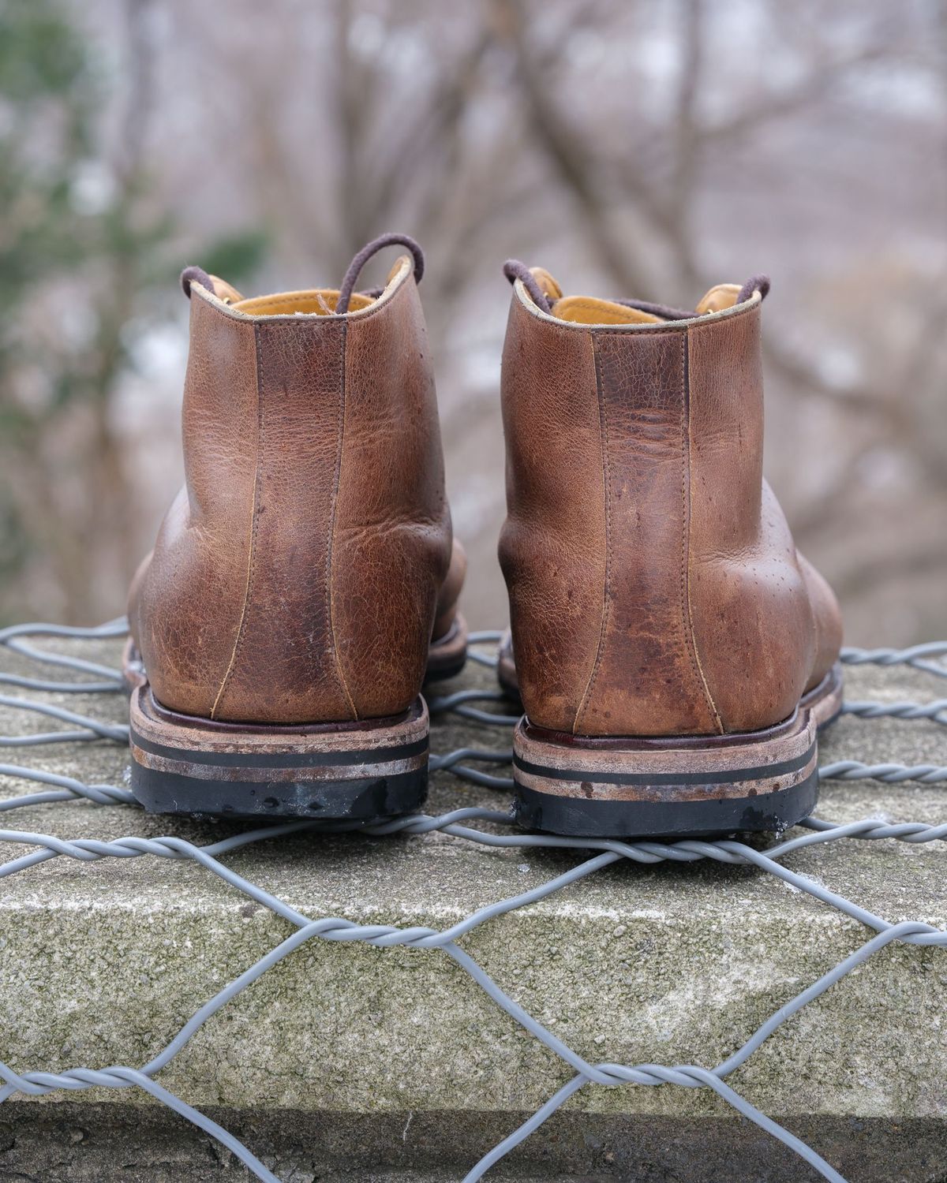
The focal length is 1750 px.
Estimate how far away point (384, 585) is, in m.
0.443
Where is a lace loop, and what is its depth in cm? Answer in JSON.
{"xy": [364, 259], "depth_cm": 46.1}
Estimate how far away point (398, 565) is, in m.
0.448
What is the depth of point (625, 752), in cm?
42.7
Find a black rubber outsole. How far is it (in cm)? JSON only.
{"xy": [665, 814], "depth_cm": 42.5}
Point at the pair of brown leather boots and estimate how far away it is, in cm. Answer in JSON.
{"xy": [380, 565], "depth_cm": 44.3}
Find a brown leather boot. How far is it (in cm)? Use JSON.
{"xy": [296, 561], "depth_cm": 43.3}
